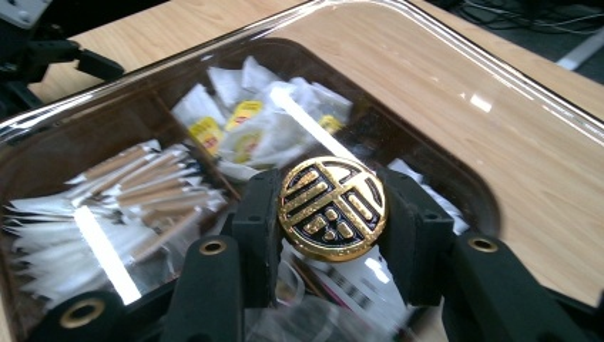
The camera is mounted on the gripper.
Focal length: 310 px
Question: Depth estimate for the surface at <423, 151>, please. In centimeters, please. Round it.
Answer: 22 cm

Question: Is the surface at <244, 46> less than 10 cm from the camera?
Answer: no

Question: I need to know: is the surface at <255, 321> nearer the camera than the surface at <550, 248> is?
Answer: yes

